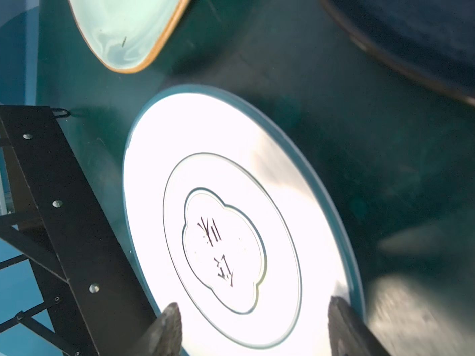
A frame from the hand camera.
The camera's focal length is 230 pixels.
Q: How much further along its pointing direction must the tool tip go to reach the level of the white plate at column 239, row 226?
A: 2.1 in
